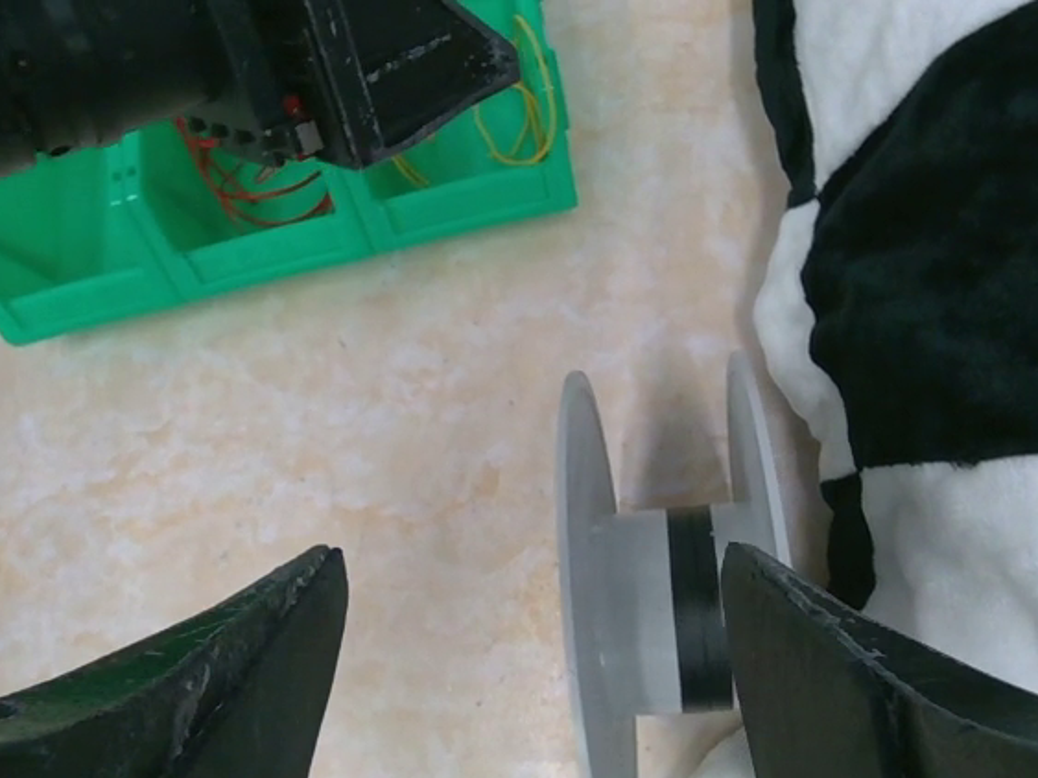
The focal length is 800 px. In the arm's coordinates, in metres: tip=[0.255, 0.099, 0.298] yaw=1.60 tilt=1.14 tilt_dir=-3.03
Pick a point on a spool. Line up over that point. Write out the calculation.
Spool: pixel (648, 664)
Spot straight below the gripper: (611, 606)
Gap right in the picture ≈ 0.011 m
Gap up in the picture ≈ -0.020 m
Picture right, in the arm's axes = (cos(yaw), sin(yaw)) = (cos(1.60), sin(1.60)) = (-0.029, 1.000)
Picture up, in the arm's axes = (-sin(yaw), cos(yaw)) = (-1.000, -0.029)
Move = gap right × picture right + gap up × picture up = 0.011 × (-0.029, 1.000) + (-0.020) × (-1.000, -0.029) = (0.020, 0.012) m
New position = tip + move = (0.255, 0.099) + (0.020, 0.012) = (0.275, 0.111) m
Length of the move = √(0.020² + 0.012²) = 0.023 m
Lined up before moving (within 0.02 m)? 0.023 ≥ 0.02, so no
